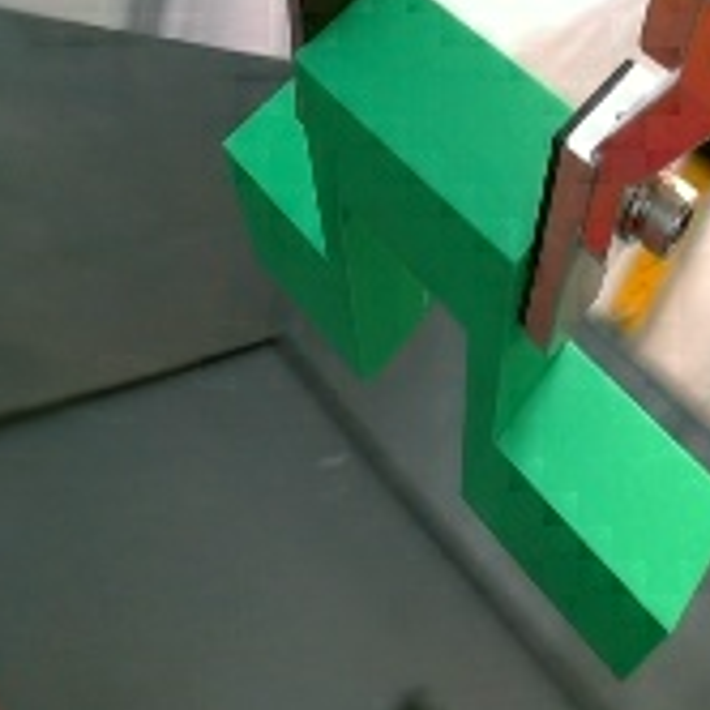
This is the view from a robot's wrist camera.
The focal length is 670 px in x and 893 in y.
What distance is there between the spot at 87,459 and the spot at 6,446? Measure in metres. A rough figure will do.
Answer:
0.05 m
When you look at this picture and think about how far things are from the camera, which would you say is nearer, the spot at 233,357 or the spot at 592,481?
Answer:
The spot at 592,481
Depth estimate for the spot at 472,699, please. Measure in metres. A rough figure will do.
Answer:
0.46 m
